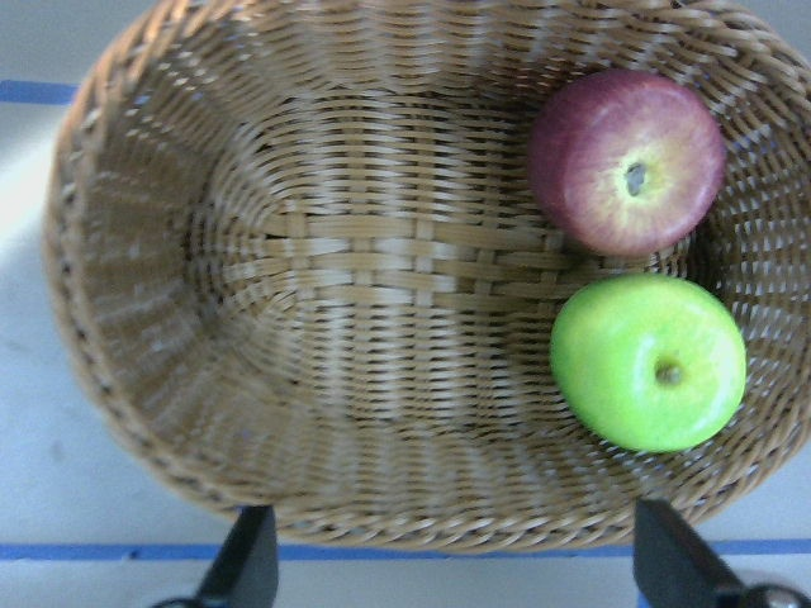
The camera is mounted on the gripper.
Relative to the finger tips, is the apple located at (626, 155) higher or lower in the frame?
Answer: higher
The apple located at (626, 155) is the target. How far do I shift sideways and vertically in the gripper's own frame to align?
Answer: right 2.8 in, then up 4.2 in
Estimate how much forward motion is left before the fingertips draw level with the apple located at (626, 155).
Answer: around 3.0 in
